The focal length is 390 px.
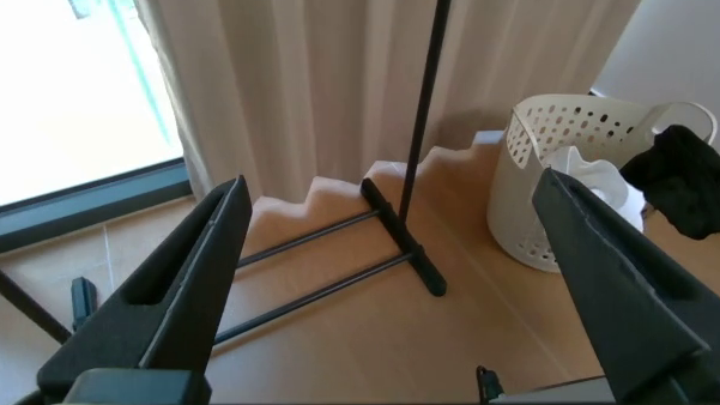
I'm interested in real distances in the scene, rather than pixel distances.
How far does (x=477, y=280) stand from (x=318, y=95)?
608 mm

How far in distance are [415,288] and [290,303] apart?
0.304 metres

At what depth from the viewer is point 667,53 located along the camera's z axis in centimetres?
118.2

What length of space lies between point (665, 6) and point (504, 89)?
0.528 m

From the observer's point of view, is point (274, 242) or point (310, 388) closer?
point (310, 388)

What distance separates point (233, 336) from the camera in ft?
2.794

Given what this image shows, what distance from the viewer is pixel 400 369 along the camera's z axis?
0.831 metres

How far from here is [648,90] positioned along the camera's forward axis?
4.142ft

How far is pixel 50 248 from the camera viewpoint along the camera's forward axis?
0.988 metres

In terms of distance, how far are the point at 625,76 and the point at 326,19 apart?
3.632 ft

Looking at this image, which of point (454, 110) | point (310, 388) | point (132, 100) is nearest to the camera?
point (310, 388)

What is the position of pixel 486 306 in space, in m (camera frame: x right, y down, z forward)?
(0.308, 0.252, 0.938)

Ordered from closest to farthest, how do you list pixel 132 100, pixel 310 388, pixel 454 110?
pixel 310 388
pixel 132 100
pixel 454 110

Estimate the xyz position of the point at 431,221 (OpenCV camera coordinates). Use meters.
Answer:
(0.205, 0.054, 1.111)

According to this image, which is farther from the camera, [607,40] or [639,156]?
[607,40]

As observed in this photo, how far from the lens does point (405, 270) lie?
3.274 feet

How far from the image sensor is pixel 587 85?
1.381 metres

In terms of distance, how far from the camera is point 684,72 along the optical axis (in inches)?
45.69

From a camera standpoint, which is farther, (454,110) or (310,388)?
(454,110)

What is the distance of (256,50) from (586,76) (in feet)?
3.838

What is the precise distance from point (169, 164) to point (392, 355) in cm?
80.4

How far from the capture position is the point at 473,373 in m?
0.826

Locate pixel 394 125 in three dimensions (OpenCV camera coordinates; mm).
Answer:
(100, -221, 1117)
